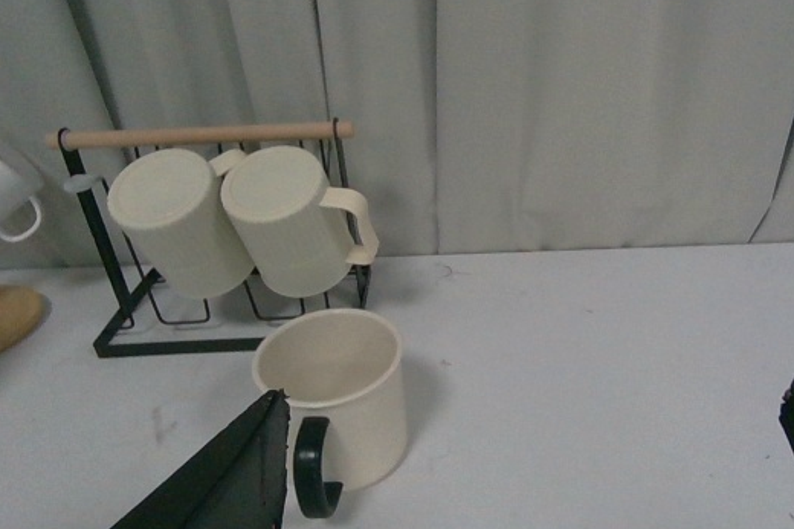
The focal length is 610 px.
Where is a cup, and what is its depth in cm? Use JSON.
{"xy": [333, 360], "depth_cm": 44.1}
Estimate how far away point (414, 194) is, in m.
0.597
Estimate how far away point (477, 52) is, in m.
0.507
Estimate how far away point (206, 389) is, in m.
0.483
